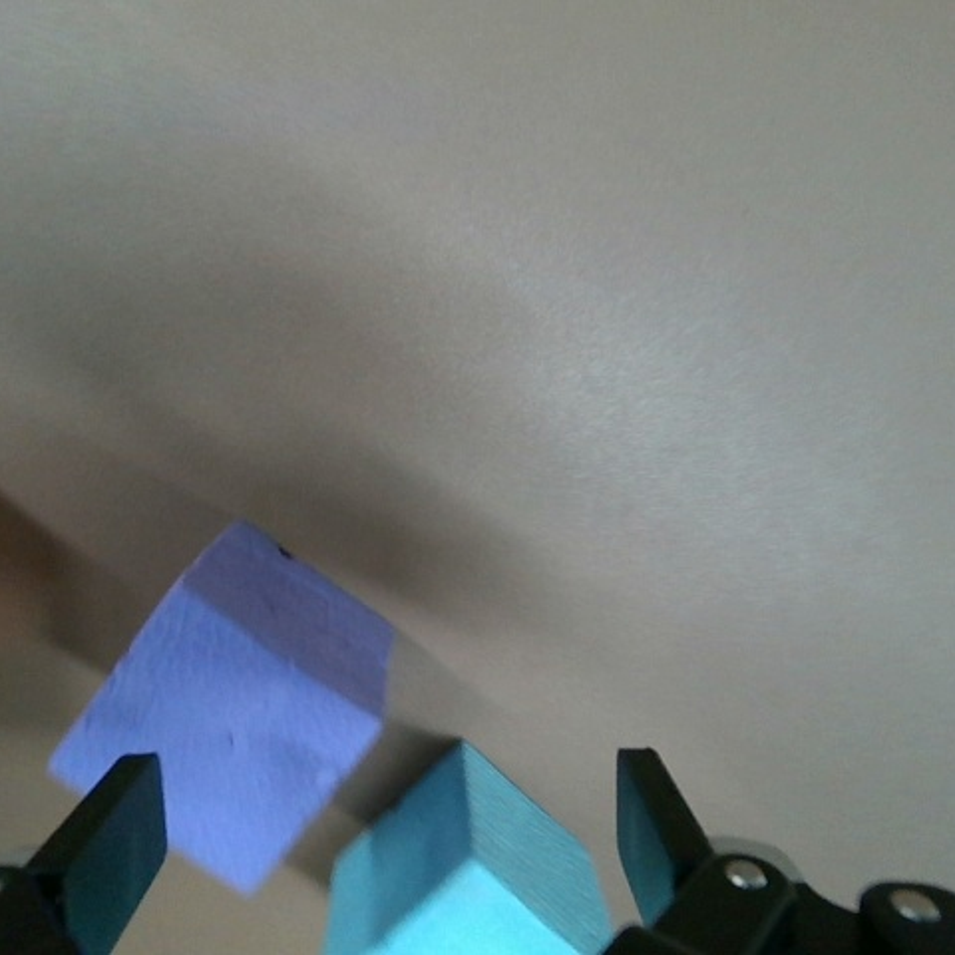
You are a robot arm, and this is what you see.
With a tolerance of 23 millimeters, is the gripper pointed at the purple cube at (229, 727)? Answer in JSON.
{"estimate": false}
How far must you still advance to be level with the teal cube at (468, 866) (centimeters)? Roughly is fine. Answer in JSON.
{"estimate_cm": 2}
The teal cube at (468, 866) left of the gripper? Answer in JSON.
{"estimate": false}
